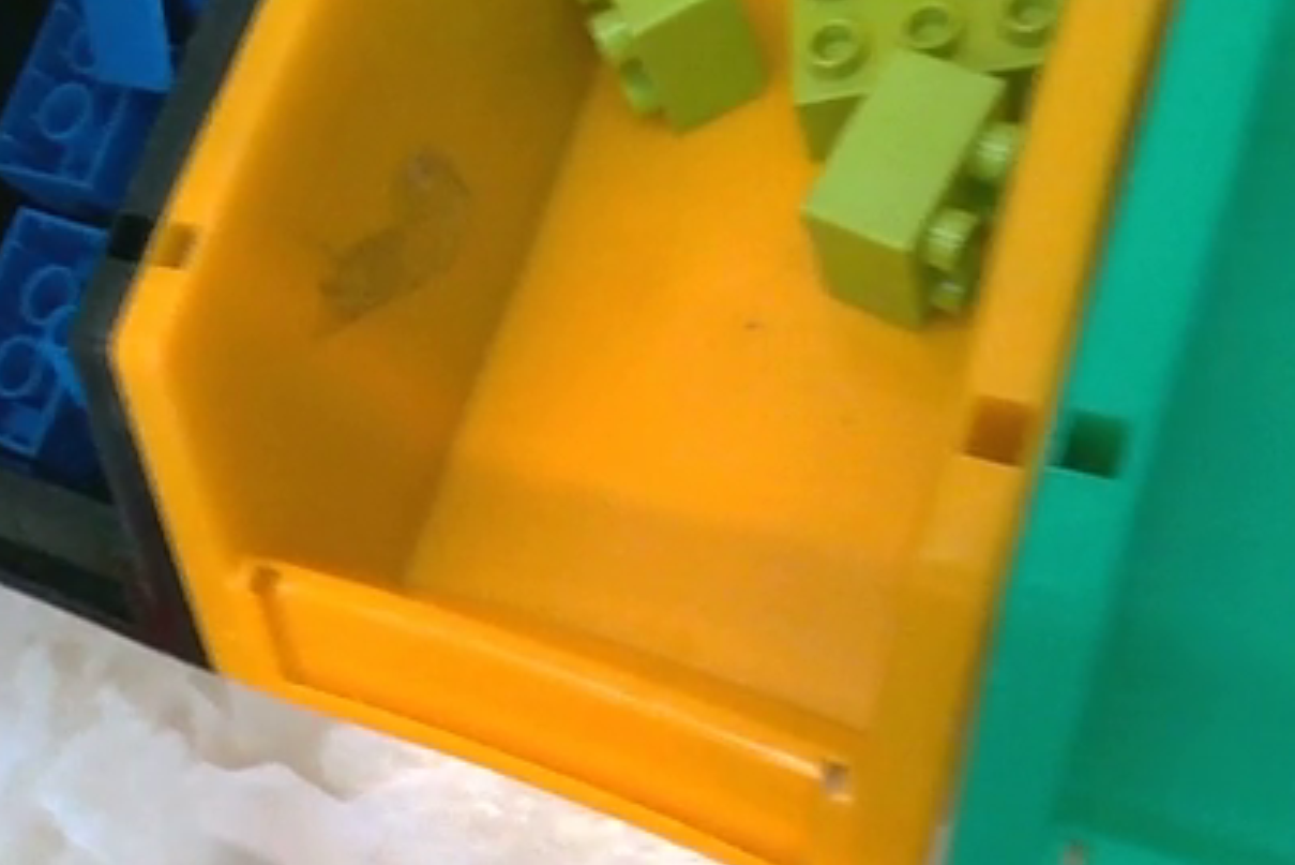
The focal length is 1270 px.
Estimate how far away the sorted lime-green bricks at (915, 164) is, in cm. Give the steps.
Actual span: about 4.1 cm
Opposite edges: (867, 310), (949, 63)
Span in pixels = sqrt((949 - 867)^2 + (310 - 63)^2) = 260 px
Distance = focal length * actual span / span in pixels = 1270 * 4.1 / 260 = 20.0 cm
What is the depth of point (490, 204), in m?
0.229
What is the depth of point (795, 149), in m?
0.235
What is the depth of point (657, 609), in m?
0.221
